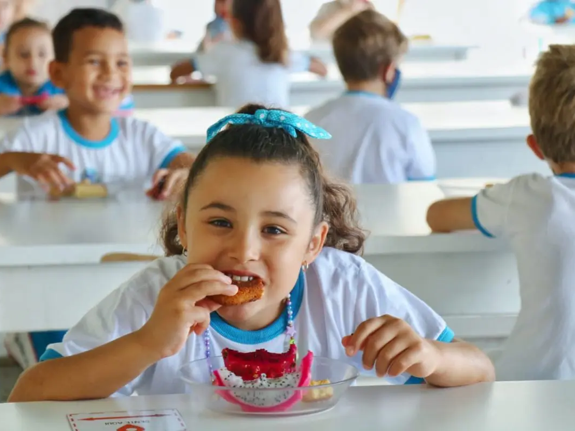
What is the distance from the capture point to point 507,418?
40.1 inches

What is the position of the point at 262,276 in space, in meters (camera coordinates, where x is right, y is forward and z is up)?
(-0.03, 1.22, -0.08)

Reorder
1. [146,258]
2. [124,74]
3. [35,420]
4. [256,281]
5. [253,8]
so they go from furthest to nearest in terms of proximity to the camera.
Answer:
[253,8] > [124,74] > [146,258] > [256,281] > [35,420]

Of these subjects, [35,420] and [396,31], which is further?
[396,31]

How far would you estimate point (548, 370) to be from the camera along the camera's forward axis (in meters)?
1.79

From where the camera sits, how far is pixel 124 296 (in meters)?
1.34

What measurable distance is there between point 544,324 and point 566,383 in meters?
0.66

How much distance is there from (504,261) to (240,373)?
45.5 inches

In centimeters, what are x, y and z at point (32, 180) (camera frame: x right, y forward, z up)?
(-77, 286, 11)

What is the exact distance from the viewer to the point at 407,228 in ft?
6.87

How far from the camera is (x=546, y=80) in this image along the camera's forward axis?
1972 millimetres

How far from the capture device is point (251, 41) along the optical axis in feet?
16.0

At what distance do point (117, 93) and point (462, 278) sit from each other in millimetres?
1247

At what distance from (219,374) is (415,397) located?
0.23 metres

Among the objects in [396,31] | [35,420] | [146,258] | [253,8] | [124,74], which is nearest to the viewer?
[35,420]

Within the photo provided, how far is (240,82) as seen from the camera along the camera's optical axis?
4.96 m

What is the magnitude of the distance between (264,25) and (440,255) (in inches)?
113

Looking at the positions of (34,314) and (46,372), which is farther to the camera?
(34,314)

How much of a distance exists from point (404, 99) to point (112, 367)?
4607mm

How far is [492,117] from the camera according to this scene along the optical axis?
3998 millimetres

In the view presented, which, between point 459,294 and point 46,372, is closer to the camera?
point 46,372

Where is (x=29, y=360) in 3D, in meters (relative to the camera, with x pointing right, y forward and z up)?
(-0.69, 2.56, -0.39)

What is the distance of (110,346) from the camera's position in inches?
46.7
